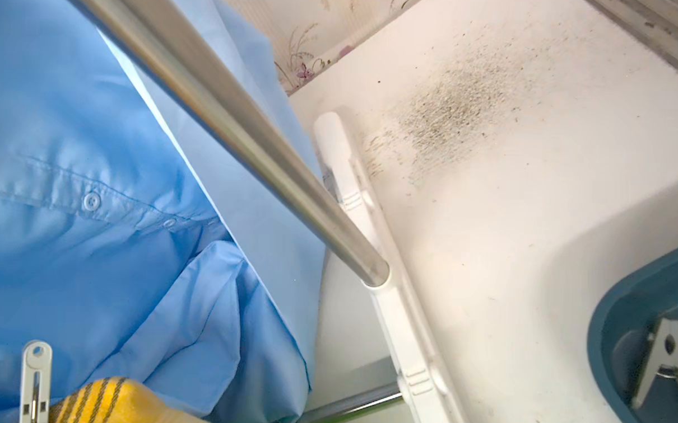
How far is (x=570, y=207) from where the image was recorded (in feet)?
1.073

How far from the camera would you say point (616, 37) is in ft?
1.245

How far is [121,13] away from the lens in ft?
0.377

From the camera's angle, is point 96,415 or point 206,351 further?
point 206,351

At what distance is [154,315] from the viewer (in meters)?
0.279

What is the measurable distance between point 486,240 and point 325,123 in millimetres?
190

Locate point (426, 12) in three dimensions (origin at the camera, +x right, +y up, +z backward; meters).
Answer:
(0.096, 0.216, -0.488)

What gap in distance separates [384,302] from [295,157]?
6.30 inches

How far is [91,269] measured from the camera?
9.70 inches

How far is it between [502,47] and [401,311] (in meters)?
0.279

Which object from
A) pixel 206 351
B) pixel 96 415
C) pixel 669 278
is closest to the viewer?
pixel 96 415

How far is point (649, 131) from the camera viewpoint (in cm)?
33.3

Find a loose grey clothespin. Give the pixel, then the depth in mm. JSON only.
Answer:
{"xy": [665, 371], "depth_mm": 257}

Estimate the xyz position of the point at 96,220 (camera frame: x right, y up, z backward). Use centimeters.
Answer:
(-17.5, -0.6, -24.7)

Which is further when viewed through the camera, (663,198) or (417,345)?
(663,198)

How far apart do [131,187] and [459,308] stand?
272mm

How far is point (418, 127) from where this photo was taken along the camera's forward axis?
1.368ft

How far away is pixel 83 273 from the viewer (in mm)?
241
